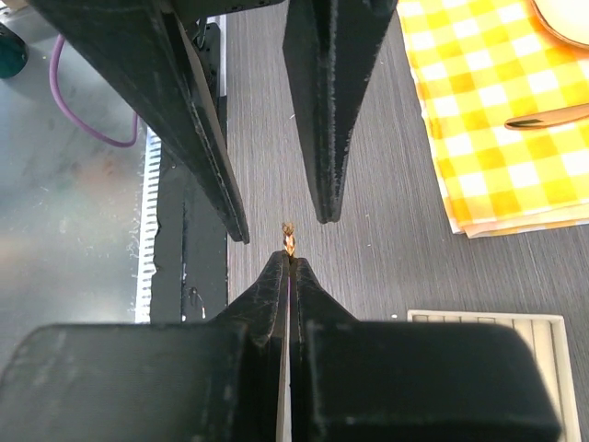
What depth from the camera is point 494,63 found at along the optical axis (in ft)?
1.357

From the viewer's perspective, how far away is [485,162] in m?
0.385

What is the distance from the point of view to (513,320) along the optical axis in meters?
0.333

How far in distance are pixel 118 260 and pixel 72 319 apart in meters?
0.100

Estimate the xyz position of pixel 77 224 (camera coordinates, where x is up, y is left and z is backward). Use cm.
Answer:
(-0.5, 31.8, -52.2)

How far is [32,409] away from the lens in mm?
30

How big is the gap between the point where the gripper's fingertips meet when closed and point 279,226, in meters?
0.290

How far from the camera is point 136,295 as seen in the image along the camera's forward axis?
0.464 meters

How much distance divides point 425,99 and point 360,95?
0.371 meters

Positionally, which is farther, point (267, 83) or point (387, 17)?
point (267, 83)

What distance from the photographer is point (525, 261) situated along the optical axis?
35.7cm

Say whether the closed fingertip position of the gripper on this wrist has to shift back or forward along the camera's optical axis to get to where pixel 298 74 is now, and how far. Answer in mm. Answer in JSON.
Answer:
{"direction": "back", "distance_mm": 41}

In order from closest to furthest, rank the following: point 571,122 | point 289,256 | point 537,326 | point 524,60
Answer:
point 289,256, point 537,326, point 571,122, point 524,60

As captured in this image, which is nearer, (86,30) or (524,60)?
(86,30)

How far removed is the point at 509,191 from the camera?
372mm

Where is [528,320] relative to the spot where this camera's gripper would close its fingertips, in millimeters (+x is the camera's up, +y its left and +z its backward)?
(-75, -218, -180)

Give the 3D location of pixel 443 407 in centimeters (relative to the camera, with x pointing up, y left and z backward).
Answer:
(-1.6, -1.2, -3.0)

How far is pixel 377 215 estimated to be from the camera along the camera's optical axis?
410 mm

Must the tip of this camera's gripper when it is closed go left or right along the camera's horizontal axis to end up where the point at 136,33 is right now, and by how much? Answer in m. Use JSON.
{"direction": "left", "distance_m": 0.028}

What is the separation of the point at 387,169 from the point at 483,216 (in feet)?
0.375

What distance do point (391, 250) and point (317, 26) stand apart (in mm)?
341

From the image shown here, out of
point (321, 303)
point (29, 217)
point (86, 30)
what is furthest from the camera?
point (29, 217)

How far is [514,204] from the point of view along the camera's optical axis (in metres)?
0.368

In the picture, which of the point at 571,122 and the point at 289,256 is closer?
the point at 289,256

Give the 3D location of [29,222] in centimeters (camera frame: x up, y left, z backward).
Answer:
(-0.3, 40.9, -54.8)

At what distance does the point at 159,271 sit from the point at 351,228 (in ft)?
0.822

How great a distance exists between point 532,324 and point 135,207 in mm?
487
